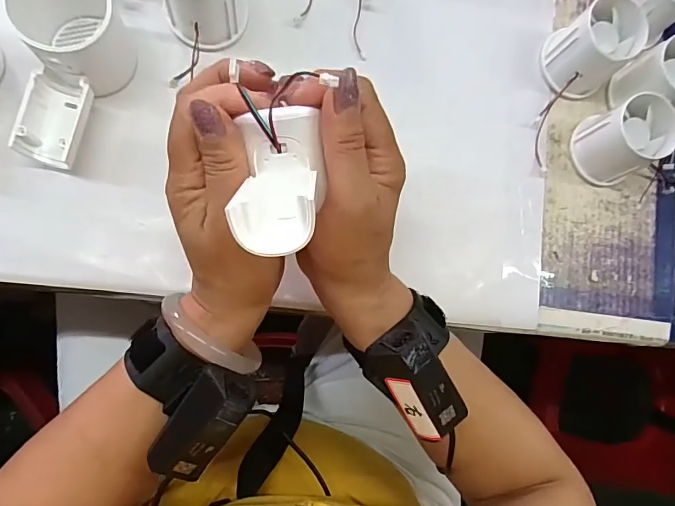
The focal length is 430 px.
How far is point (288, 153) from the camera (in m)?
0.178
